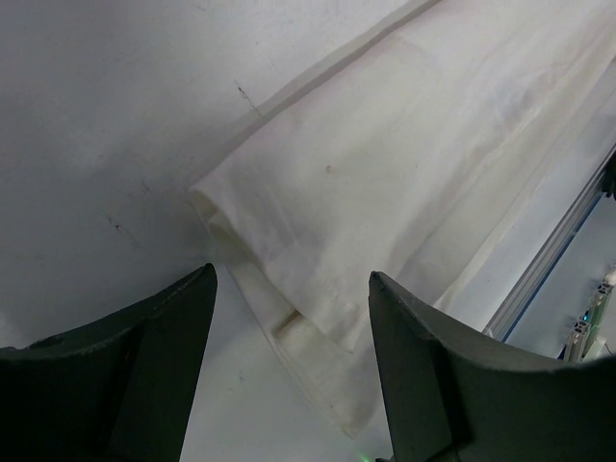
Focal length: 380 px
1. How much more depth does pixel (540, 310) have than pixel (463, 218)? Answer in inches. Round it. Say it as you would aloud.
eleven inches
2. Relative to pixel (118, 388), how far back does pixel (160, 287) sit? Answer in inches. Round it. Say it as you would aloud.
three inches
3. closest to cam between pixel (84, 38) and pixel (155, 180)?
pixel (84, 38)
